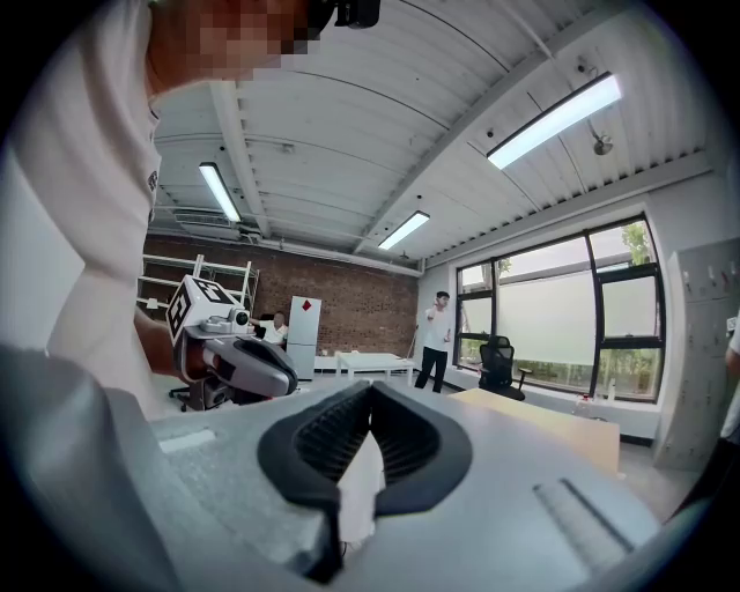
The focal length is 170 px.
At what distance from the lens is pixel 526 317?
2.346m

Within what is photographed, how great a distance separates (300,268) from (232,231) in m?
1.585

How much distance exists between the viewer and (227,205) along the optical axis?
1.821 meters

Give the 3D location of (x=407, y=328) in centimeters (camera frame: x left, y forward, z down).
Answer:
(-97.0, 456.7, 94.1)

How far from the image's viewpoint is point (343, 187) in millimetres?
2169

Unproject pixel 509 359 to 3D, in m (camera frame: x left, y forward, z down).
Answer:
(-1.967, 2.020, 0.930)

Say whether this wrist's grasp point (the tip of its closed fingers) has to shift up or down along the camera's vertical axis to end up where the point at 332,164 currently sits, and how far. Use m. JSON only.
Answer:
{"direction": "up", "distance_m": 1.592}

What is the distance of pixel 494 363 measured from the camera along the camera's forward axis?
2058mm

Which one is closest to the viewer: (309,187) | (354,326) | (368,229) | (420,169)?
(420,169)

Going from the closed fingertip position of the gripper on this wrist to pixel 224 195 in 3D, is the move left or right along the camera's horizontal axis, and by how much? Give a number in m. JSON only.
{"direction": "left", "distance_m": 1.851}

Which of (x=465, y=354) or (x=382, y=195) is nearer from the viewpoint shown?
(x=382, y=195)

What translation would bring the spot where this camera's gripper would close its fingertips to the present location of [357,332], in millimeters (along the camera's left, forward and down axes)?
(315, 3949, 860)

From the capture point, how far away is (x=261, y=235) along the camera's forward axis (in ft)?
10.400

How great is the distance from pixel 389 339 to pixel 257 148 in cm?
442.9

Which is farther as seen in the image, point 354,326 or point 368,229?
point 354,326

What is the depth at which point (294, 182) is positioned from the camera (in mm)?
2047

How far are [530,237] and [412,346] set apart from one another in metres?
3.665

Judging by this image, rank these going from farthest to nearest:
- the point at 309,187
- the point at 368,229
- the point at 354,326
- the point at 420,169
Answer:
the point at 354,326 > the point at 368,229 > the point at 309,187 > the point at 420,169

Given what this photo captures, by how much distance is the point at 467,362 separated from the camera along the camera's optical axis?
132.84 inches

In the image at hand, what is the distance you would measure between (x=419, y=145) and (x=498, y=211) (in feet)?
5.362

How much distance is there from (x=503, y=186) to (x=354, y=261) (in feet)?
10.174

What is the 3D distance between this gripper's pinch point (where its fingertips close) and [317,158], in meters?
2.346

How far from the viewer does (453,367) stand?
345.8cm

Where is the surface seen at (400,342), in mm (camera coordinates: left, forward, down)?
(-770, 4462, 1291)

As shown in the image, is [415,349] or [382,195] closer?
[382,195]

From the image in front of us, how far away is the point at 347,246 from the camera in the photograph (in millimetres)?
4066

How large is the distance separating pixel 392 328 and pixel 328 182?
3525 millimetres
